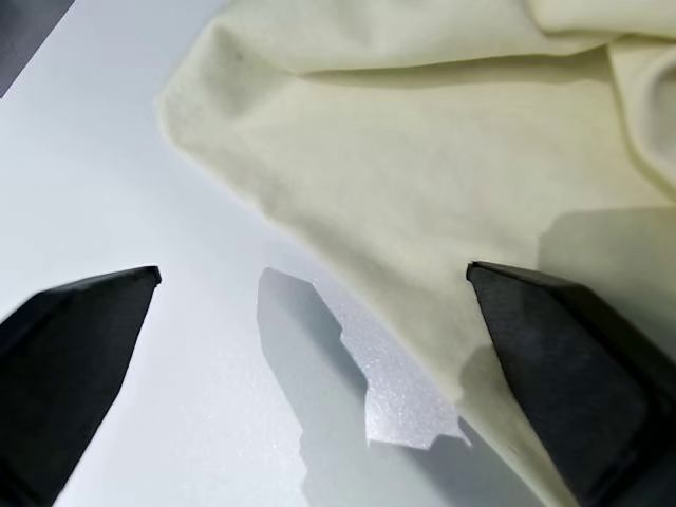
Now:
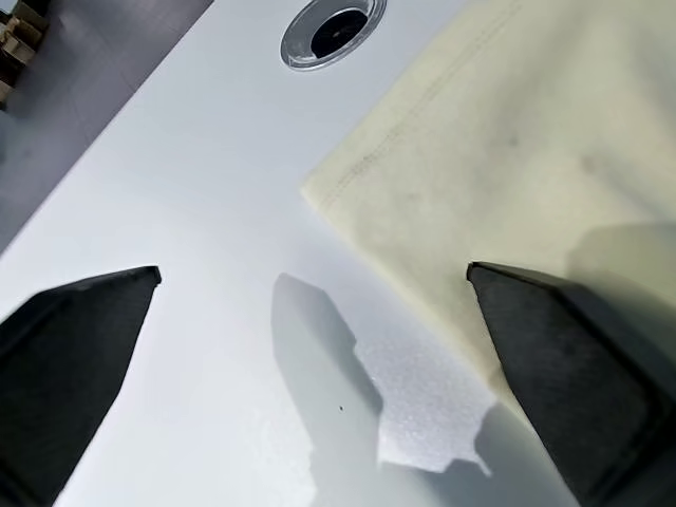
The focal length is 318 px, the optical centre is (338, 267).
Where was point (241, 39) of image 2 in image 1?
out of view
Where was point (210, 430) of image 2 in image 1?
[142, 202]
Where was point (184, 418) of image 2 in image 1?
[123, 203]
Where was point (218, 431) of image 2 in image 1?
[147, 201]
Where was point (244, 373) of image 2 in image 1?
[165, 163]
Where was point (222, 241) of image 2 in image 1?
[149, 87]
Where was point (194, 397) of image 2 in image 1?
[130, 188]
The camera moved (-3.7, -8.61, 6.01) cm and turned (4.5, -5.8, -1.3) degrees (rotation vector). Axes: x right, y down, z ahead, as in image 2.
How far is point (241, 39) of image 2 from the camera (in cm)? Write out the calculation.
Same point in image 1: out of view, so can't triangulate
Depth by eye: about 22.9 cm
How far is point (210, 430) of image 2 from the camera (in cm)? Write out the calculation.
Same point in image 1: (142, 202)
Lens distortion: small
Corrected for the turn = (142, 202) rotated by (-4.5, 5.8, 1.3) degrees = (187, 227)
Disparity in y = 227 - 430 = -203 px
Pixels from centre = 227 - 267 = -40 px
Depth = (focal length * move down - pixels from centre * move ahead) / disparity = (318 * (-8.61) - (-40) * 6.01) / (-203) = (-2737.98 - (-240.4)) / (-203) = -2497.58 / (-203) = 12.3 cm
